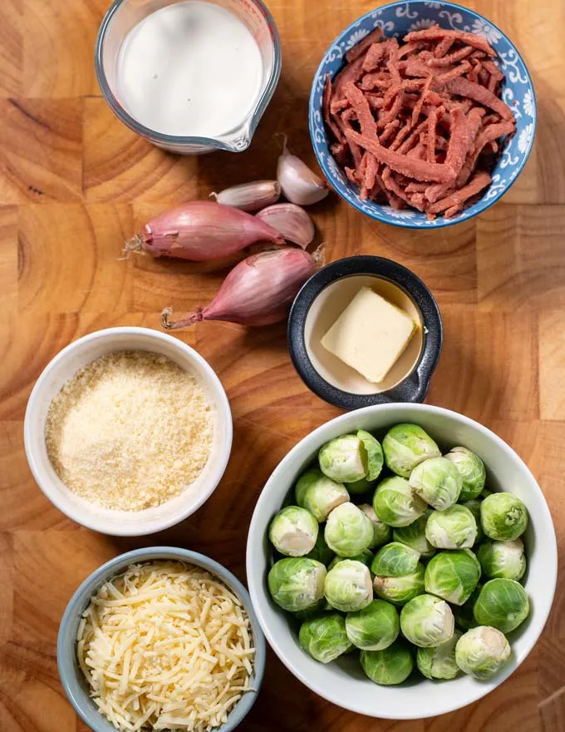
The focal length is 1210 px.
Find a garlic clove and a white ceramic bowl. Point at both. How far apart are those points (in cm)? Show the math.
Garlic clove: pixel (250, 195), depth ≈ 77.5 cm
White ceramic bowl: pixel (349, 668), depth ≈ 69.5 cm
Gap in the image plane ≈ 28.8 cm
Depth gap = 77.5 − 69.5 = 8.0 cm
Straight-line distance = √(gap in the image plane² + depth gap²) = √(28.8² + 8.0²) = 29.9 cm
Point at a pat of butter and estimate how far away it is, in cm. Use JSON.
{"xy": [370, 334], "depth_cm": 75.1}
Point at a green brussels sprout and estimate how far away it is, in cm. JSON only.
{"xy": [407, 448], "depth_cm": 68.2}
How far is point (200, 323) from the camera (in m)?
0.784
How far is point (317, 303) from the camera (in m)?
0.753
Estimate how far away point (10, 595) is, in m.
0.782
